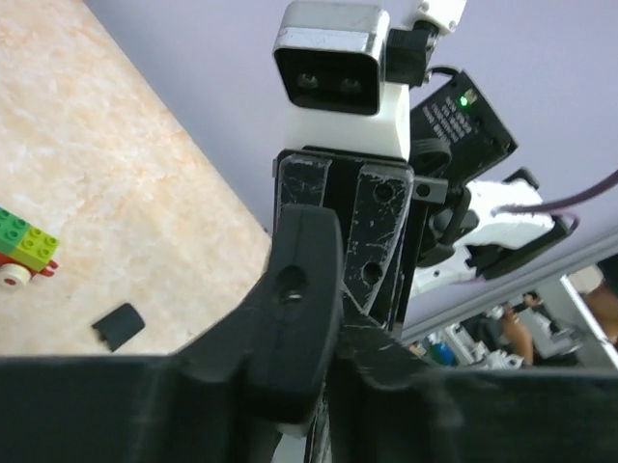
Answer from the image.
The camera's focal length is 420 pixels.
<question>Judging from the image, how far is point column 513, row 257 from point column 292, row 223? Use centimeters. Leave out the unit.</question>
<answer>46.6</answer>
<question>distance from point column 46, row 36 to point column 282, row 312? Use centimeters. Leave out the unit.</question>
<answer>75.1</answer>
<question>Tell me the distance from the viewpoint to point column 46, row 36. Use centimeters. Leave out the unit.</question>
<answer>63.0</answer>
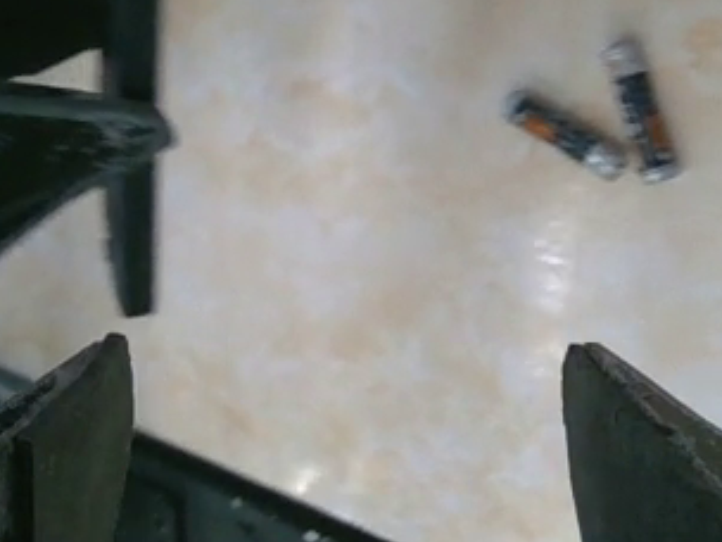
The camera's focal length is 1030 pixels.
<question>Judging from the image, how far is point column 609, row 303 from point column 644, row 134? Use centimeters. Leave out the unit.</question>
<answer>5.9</answer>
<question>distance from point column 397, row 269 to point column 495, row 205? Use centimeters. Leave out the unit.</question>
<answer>5.2</answer>
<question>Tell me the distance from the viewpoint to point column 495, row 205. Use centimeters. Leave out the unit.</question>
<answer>34.8</answer>
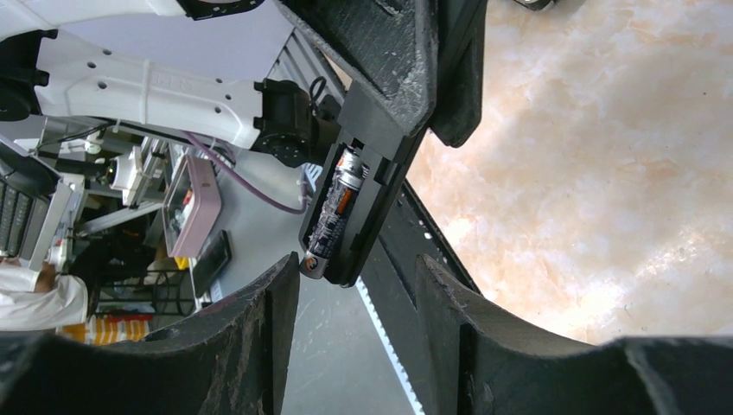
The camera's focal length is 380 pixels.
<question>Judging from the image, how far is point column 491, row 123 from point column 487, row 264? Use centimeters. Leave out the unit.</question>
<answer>14.3</answer>
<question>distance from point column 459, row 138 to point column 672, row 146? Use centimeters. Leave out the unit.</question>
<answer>24.9</answer>
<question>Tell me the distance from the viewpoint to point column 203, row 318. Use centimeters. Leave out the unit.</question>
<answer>8.4</answer>
